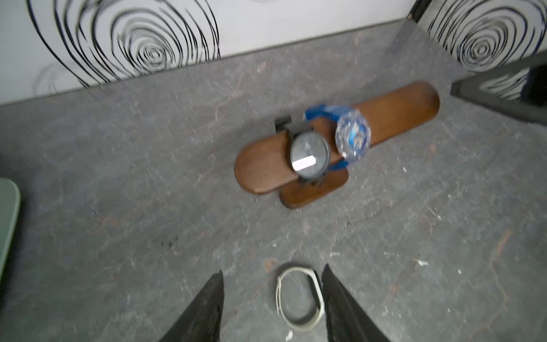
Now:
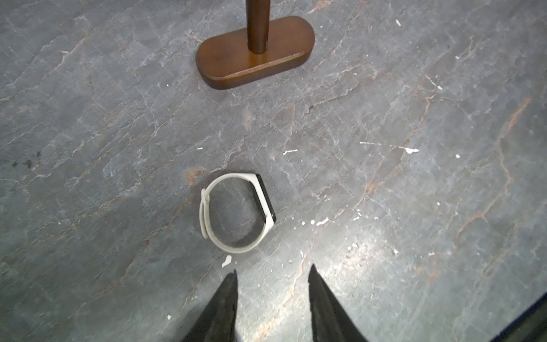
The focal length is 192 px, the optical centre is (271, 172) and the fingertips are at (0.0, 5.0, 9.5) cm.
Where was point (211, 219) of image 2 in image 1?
[281, 301]
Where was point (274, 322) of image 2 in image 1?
out of view
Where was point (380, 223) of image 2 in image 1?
[403, 320]
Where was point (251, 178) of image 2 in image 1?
[311, 273]
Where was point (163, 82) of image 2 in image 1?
[254, 198]
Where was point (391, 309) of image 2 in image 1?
out of view
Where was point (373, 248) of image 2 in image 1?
[399, 341]
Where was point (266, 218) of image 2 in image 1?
[320, 306]
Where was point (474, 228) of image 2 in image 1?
[482, 337]
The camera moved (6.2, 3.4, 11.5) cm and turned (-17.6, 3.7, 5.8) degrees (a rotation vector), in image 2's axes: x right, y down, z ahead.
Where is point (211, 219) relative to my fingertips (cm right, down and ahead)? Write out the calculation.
Match in image 1: (281, 301)
Lens distortion: small
Corrected for the turn = (281, 301) rotated by (17.6, -3.7, -5.8) degrees = (276, 227)
Disparity in x = 276 - 211 = 65 px
Pixels from centre = 276 - 271 = 5 px
Depth = (focal length · move right - pixels from centre · move ahead) / disparity = (192 · 6.2 - 5 · 11.5) / 65 = (1190.4 - 57.5) / 65 = 1132.9 / 65 = 17.4 cm
Right of the camera ≈ -5.5 cm
Down from the camera ≈ 4.0 cm
Offset = (right, down, depth) - fingertips = (-5.5, 4.0, 17.4) - (0.0, 5.0, 9.5) = (-5.5, -1.0, 7.9) cm
Is that point where the fingertips would close? no
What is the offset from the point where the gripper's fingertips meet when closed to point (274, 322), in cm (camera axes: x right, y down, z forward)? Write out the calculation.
Match in image 1: out of view, so can't triangulate
Estimated depth ≈ 17.4 cm
Right of the camera ≈ 0.2 cm
Down from the camera ≈ 12.7 cm
Offset = (right, down, depth) - fingertips = (0.2, 12.7, 17.4) - (0.0, 5.0, 9.5) = (0.2, 7.7, 7.9) cm
Is that point where the fingertips would close? no
